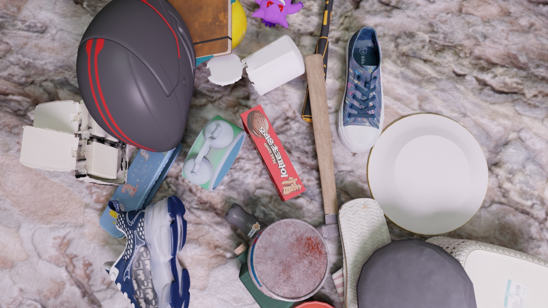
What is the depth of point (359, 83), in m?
0.68
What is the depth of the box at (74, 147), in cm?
66.3
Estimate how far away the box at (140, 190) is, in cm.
70.8
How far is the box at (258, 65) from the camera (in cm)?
70.3
